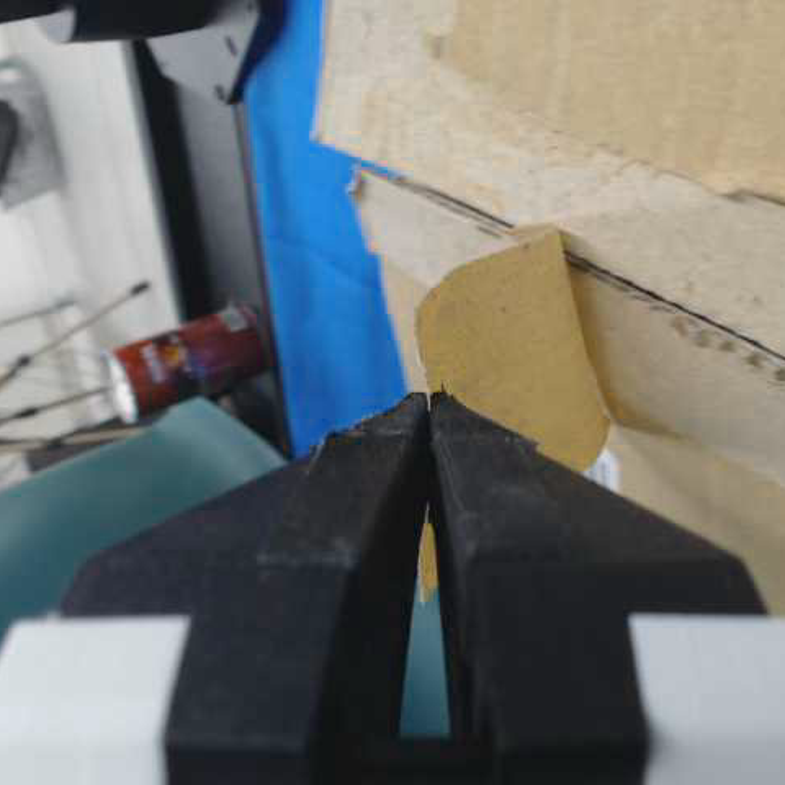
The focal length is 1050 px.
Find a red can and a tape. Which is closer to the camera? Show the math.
Red can: at (187, 358), depth ≈ 72.3 cm
Tape: at (506, 336), depth ≈ 19.3 cm
Compare the depths: 19.3 < 72.3
Closer: tape
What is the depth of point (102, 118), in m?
3.239
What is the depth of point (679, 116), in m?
0.178
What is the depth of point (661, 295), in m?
0.197
